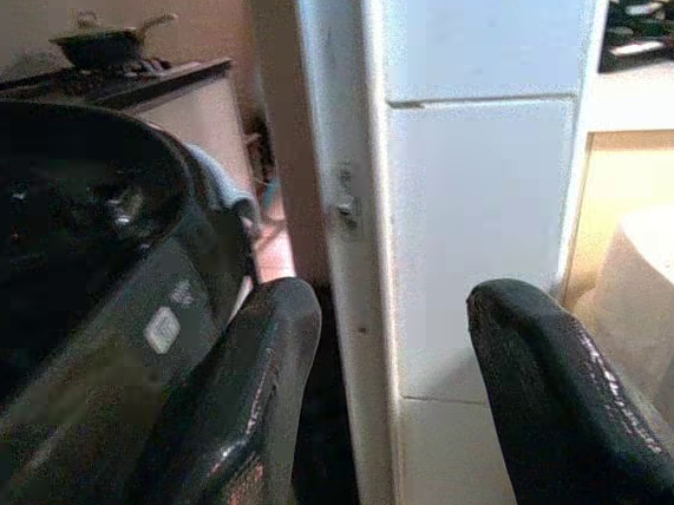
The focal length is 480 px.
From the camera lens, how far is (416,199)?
0.357m

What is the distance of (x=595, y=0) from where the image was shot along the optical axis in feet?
0.882

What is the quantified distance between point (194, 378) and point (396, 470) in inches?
21.29

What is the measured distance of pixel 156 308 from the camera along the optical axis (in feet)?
0.639

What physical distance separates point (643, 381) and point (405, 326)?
0.614 feet

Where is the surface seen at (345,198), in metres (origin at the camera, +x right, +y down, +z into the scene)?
(0.006, -0.039, 0.355)

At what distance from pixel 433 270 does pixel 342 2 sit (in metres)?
0.209

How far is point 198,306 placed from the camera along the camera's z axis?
22.1 cm

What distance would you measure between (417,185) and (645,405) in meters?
0.298

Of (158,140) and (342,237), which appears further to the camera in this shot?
(342,237)

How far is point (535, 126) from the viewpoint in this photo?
0.314 meters

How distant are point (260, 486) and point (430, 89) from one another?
0.962 ft

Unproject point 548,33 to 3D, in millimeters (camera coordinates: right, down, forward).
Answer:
(127, -132, 282)

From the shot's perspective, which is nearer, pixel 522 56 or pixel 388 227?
pixel 522 56

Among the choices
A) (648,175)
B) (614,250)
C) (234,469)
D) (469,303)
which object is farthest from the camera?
(648,175)

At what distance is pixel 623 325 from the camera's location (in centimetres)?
31.7

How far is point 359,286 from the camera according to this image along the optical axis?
0.402 meters

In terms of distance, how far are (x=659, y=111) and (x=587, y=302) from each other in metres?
0.284

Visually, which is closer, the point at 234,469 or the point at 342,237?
the point at 234,469

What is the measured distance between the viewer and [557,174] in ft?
1.077

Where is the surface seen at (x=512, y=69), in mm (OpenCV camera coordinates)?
(111, -115, 296)

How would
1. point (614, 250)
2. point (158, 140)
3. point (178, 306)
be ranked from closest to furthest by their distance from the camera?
point (178, 306)
point (158, 140)
point (614, 250)

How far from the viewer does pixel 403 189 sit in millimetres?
353
